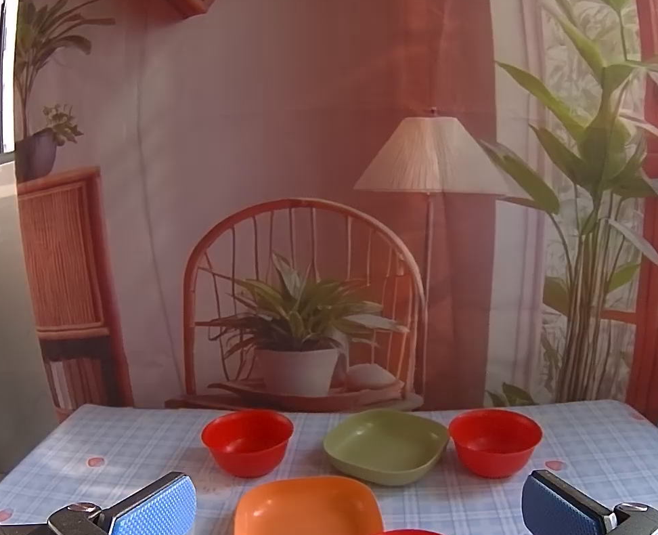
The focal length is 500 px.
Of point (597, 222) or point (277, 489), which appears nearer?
point (277, 489)

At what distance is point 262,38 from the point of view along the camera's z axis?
0.773 m

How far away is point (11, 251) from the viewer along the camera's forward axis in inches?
49.39

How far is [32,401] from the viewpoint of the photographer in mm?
1344

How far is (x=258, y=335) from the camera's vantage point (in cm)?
87.0

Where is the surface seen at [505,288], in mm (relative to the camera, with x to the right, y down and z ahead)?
(302, 31, 839)

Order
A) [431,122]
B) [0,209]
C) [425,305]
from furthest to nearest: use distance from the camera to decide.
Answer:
[0,209]
[425,305]
[431,122]

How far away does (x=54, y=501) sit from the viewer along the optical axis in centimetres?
53.1

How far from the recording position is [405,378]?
884 millimetres

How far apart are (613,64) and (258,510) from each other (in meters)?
0.891

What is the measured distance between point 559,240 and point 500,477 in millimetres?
441

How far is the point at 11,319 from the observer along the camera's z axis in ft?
4.245

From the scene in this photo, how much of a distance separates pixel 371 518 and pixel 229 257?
0.508 m

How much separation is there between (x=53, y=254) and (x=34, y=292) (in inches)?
3.66

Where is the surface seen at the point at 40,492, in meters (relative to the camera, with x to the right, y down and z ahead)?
(-0.392, 0.280, 0.548)

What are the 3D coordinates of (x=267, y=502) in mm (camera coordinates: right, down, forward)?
(-71, 257, 515)

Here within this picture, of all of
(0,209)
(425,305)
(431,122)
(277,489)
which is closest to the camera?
(277,489)

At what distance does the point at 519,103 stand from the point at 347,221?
349mm

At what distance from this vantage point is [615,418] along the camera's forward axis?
67.9cm

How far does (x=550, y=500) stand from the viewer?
0.335 ft

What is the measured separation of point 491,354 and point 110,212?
0.723 metres

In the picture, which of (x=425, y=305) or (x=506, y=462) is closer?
(x=506, y=462)
